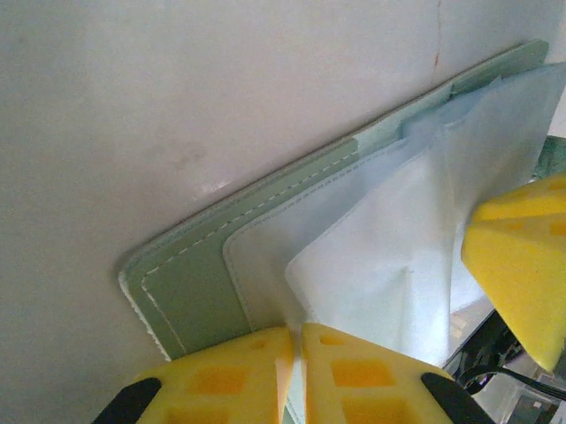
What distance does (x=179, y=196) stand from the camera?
6.2cm

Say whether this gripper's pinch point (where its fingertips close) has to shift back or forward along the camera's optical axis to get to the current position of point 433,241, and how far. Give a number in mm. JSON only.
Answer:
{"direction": "forward", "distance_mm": 24}

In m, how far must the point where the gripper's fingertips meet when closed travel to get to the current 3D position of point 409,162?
0.059

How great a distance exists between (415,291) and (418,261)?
1.4cm

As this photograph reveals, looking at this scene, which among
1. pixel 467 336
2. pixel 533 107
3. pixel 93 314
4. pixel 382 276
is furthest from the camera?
pixel 467 336

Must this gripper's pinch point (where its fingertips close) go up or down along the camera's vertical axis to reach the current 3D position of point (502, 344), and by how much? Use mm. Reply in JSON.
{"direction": "down", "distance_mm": 75}

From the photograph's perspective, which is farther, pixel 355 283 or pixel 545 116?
pixel 545 116

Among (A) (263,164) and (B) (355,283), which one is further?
(B) (355,283)

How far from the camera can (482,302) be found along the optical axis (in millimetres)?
232

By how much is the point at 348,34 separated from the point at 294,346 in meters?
0.077

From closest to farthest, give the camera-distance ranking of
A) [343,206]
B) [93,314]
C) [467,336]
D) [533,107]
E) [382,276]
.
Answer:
[93,314], [343,206], [382,276], [533,107], [467,336]

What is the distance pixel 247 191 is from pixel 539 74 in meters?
0.117

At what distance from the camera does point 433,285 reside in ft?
0.424

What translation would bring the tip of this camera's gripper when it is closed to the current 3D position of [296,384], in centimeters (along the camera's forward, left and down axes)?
(0.7, -0.2, 1.5)

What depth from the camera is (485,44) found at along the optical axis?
0.109 meters

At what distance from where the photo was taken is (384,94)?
0.285ft

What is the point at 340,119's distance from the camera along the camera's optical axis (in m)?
0.081

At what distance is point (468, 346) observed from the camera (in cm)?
25.1

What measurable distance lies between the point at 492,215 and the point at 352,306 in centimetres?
6.2

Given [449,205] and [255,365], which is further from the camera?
[449,205]

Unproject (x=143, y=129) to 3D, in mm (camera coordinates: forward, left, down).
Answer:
(54, 22, -13)

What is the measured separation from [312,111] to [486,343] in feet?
0.873

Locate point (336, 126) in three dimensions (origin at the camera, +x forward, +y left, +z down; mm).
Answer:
(81, -12, -20)

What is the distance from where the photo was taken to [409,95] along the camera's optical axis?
0.309 ft

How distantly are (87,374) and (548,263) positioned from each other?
0.108 metres

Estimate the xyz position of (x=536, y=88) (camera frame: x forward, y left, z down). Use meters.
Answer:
(0.123, -0.091, -0.044)

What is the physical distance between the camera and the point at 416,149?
9.6cm
